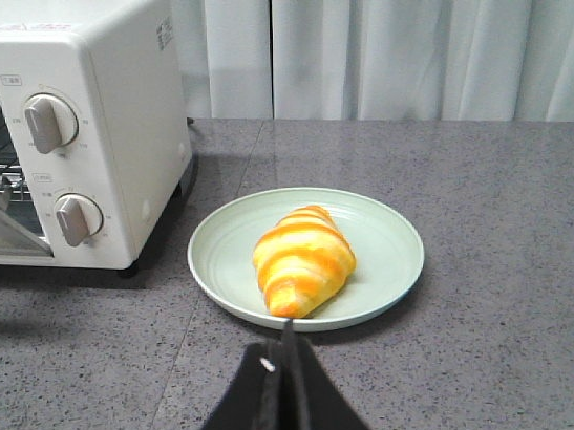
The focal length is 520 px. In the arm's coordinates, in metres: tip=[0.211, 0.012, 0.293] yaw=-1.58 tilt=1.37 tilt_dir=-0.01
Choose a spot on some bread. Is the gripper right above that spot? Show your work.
Bread: pixel (303, 261)
Where the gripper would land: below the image
Error right in the image: about 0.015 m
Error up in the image: about 0.235 m
Image right, in the arm's axes = (cos(yaw), sin(yaw)) = (cos(-1.58), sin(-1.58)) = (-0.009, -1.000)
Image up, in the arm's axes = (-sin(yaw), cos(yaw)) = (1.000, -0.009)
Move = error right * image right + error up * image up = 0.015 * (-0.009, -1.000) + 0.235 * (1.000, -0.009) = (0.235, -0.017) m
Goal = tip + move = (0.211, 0.012) + (0.235, -0.017) = (0.446, -0.005) m
Length of the move = sqrt(0.235^2 + (-0.017)^2) = 0.236 m
Lined up (within 0.02 m)? 0.236 >= 0.02, so no
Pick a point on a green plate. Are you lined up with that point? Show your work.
Green plate: pixel (388, 236)
Where the gripper would land: below the image
Error right in the image: about 0.094 m
Error up in the image: about 0.310 m
Image right, in the arm's axes = (cos(yaw), sin(yaw)) = (cos(-1.58), sin(-1.58)) = (-0.009, -1.000)
Image up, in the arm's axes = (-sin(yaw), cos(yaw)) = (1.000, -0.009)
Move = error right * image right + error up * image up = 0.094 * (-0.009, -1.000) + 0.310 * (1.000, -0.009) = (0.309, -0.097) m
Goal = tip + move = (0.211, 0.012) + (0.309, -0.097) = (0.520, -0.085) m
Length of the move = sqrt(0.309^2 + (-0.097)^2) = 0.324 m
Lined up (within 0.02 m)? 0.324 >= 0.02, so no
